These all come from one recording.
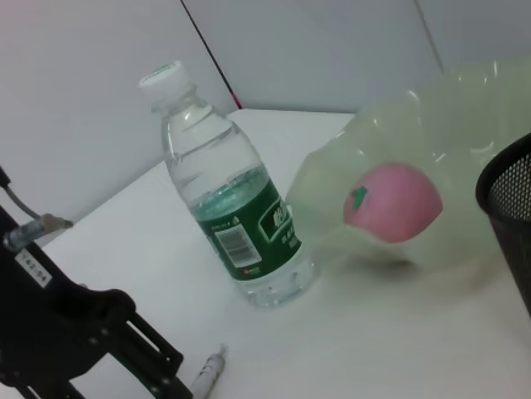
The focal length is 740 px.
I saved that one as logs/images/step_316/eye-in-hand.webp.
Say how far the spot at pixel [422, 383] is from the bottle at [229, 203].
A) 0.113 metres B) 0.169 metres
B

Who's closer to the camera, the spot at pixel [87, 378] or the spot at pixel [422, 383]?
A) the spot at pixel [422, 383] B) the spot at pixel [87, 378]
A

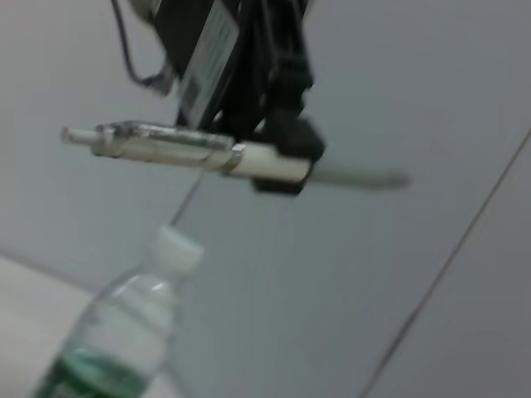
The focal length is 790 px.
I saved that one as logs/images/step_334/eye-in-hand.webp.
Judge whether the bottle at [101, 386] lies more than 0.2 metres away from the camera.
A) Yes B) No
A

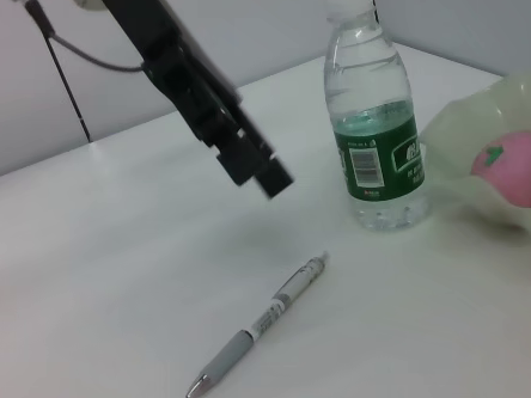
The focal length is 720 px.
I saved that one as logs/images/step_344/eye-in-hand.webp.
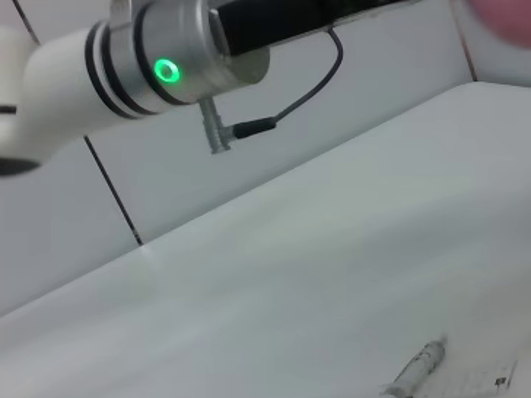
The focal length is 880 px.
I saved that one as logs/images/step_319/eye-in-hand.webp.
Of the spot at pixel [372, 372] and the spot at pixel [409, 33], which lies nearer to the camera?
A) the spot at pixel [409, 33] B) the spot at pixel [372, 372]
B

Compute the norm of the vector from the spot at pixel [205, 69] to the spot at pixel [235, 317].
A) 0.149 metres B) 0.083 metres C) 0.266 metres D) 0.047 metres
C

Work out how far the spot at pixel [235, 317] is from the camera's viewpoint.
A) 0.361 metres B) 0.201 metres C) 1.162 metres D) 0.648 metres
D

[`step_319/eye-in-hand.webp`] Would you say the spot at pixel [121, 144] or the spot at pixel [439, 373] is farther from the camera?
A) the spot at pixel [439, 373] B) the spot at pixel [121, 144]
B

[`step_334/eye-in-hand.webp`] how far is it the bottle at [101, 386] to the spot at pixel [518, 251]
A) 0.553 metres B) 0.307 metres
B

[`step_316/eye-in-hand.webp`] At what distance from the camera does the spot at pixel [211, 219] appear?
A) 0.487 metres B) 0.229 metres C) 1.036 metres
A

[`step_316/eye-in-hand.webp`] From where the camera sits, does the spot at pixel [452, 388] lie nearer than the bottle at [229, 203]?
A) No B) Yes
B

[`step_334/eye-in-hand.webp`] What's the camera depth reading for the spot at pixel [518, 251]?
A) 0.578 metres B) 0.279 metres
A

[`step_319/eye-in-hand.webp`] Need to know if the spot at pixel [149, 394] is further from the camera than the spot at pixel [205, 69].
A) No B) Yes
B

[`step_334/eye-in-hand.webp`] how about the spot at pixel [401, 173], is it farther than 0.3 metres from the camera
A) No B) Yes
B

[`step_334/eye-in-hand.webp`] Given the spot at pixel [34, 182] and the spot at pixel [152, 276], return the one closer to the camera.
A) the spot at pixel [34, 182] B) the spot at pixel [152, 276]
B

